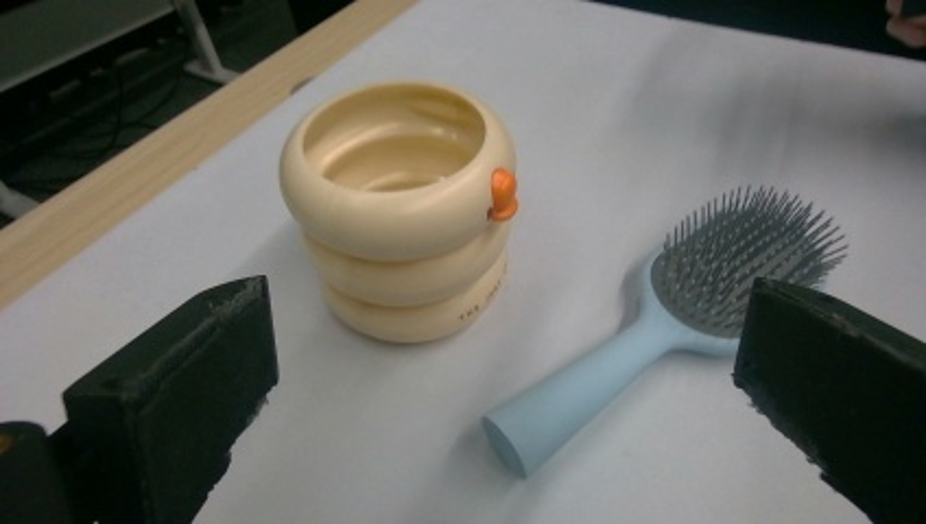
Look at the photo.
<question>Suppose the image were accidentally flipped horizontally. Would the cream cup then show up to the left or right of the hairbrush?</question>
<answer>Right.</answer>
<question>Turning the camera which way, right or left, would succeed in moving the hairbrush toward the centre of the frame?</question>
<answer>Right.</answer>
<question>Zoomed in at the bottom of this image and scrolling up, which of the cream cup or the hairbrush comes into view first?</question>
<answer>The hairbrush.</answer>
